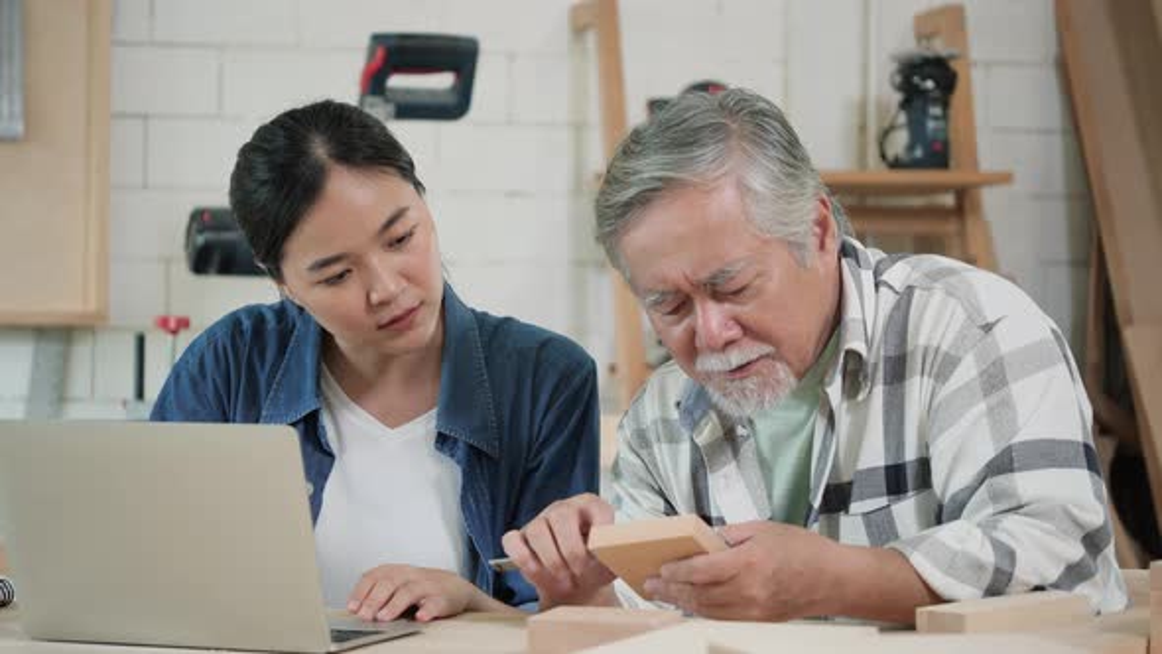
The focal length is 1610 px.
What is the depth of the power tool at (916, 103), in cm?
390.8
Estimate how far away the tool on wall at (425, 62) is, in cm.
383.4
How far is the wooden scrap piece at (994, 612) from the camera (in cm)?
143.1
